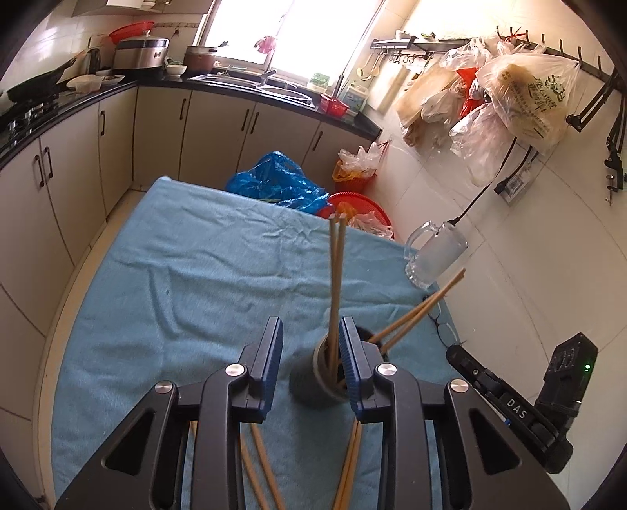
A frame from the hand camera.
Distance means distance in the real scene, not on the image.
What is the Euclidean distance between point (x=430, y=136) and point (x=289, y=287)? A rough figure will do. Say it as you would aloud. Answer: Eighty-six centimetres
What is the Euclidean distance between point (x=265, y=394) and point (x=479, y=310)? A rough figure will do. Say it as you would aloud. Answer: Sixty-eight centimetres
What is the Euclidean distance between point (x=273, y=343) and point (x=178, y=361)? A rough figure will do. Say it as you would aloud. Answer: Twenty-one centimetres
